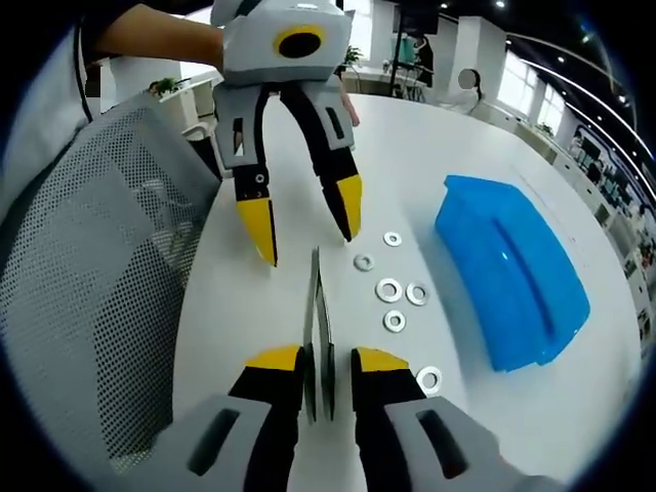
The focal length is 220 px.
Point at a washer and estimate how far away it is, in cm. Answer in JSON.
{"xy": [387, 297], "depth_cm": 14.8}
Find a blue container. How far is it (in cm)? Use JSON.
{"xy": [506, 222], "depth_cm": 19.4}
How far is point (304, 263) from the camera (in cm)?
16.5
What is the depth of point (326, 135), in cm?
13.5
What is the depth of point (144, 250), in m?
0.151
